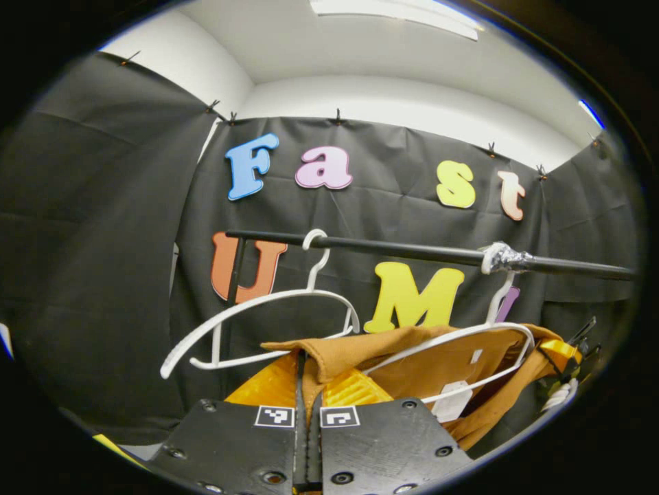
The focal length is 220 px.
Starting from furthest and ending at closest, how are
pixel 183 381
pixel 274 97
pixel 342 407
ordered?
pixel 274 97 > pixel 183 381 > pixel 342 407

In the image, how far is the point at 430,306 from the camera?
0.68 meters

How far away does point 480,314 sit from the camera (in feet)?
2.15

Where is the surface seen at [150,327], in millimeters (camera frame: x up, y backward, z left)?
(-358, -593, 693)

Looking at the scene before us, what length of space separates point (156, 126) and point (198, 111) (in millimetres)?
251

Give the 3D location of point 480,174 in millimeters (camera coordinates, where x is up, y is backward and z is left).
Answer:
(357, -734, -661)

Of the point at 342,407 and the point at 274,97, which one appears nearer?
the point at 342,407

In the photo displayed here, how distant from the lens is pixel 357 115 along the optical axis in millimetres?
852

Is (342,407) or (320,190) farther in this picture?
(320,190)

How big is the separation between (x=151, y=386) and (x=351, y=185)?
1.28m

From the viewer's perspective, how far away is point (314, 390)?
85 millimetres

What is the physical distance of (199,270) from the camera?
0.74 metres

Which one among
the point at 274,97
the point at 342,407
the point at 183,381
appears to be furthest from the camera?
the point at 274,97

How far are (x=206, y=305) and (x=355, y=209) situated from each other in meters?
0.70

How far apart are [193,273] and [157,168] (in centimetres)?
50.1

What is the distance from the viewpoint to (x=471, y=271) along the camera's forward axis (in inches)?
26.76

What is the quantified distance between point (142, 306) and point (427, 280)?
1.05m

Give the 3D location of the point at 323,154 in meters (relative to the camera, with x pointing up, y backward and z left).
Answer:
(0.418, -0.800, 0.016)

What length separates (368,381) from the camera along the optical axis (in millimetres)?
96

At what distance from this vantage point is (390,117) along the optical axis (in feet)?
3.79

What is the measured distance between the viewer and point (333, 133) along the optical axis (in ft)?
2.71

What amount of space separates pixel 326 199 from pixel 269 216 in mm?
219

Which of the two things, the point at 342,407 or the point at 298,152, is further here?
the point at 298,152
